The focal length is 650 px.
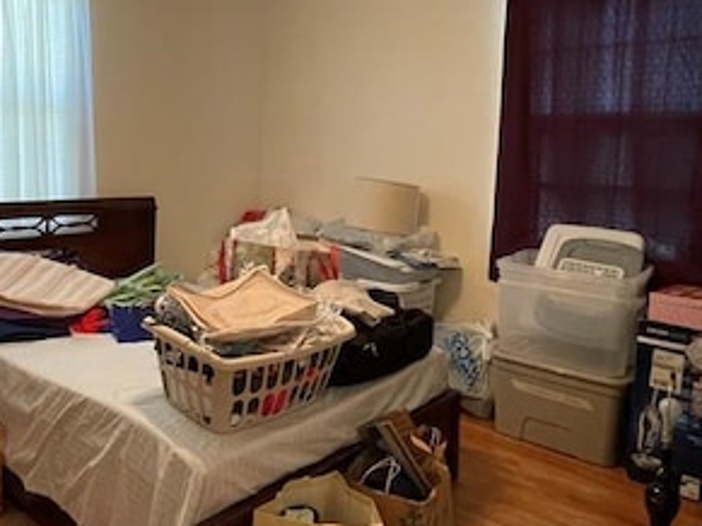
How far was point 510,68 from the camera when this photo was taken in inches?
128

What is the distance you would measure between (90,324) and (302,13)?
245 centimetres

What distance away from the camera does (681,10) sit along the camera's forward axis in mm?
2825

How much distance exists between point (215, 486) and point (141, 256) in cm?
211

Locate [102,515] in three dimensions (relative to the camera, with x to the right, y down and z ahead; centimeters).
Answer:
(-71, 71, 181)

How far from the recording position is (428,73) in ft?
11.7

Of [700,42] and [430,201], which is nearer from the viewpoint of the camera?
[700,42]

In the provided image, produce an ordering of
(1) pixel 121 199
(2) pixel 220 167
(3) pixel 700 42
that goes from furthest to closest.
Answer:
(2) pixel 220 167, (1) pixel 121 199, (3) pixel 700 42

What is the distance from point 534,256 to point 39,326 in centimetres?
225

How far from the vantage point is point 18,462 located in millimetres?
2076

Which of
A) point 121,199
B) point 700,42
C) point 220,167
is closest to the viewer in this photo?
point 700,42

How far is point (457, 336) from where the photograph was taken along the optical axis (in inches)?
136

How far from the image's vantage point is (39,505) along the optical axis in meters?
2.21

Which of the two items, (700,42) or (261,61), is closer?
(700,42)

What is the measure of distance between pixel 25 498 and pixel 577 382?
227cm

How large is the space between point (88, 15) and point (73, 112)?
0.50 meters

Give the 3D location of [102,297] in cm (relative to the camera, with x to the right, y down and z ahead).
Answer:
(-109, 15, 269)

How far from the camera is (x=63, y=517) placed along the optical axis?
220 centimetres

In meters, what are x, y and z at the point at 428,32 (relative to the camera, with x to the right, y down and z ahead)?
(0.39, -1.26, 3.52)

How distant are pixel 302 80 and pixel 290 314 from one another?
8.42 feet

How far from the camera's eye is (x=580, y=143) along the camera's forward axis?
10.3 ft

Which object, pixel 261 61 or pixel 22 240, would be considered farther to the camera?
pixel 261 61

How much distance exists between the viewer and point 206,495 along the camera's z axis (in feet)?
5.30
